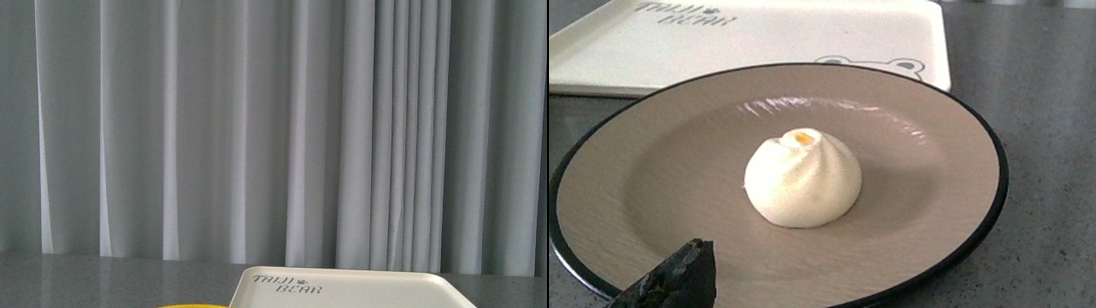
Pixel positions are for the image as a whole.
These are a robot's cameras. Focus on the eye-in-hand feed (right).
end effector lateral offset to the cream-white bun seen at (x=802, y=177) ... left 4 cm
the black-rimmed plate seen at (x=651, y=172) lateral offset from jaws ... left 13 cm
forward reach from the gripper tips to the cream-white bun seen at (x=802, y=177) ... 13 cm
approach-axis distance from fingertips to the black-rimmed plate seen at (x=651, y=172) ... 16 cm
